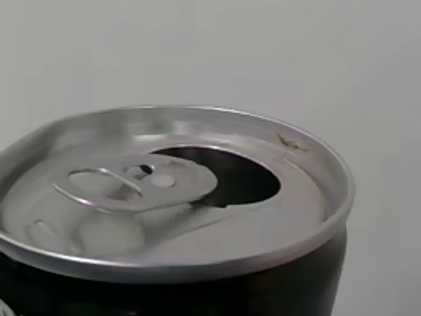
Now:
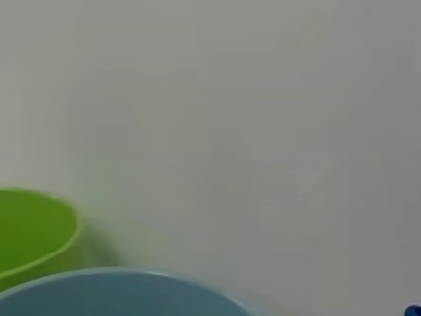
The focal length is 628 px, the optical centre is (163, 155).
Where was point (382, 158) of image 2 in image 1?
out of view
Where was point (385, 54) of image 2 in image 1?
out of view
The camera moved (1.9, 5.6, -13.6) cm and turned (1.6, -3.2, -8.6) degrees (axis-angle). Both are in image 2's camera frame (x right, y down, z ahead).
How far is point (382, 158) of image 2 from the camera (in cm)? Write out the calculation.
In image 1: out of view, so can't triangulate
Depth ~ 27.4 cm
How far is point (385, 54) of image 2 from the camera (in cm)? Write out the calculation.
In image 1: out of view, so can't triangulate
Depth ~ 26.3 cm
